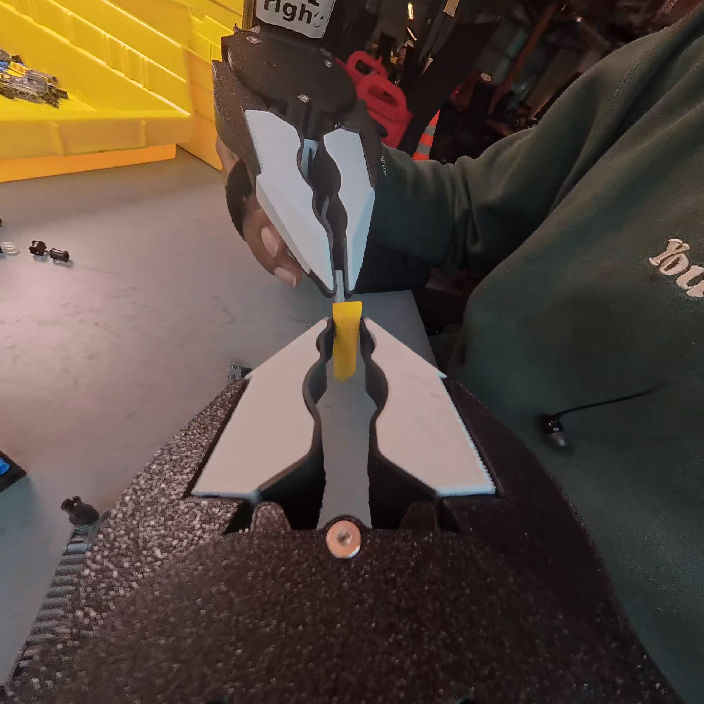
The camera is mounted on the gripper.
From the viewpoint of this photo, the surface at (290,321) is 25.2 cm away.
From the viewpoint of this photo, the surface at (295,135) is 15.3 cm away.
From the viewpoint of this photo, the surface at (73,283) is 19.8 cm away.
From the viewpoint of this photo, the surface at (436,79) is 103.9 cm away.
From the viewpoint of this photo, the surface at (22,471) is 12.6 cm away.
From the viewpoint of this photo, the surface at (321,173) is 16.8 cm away.
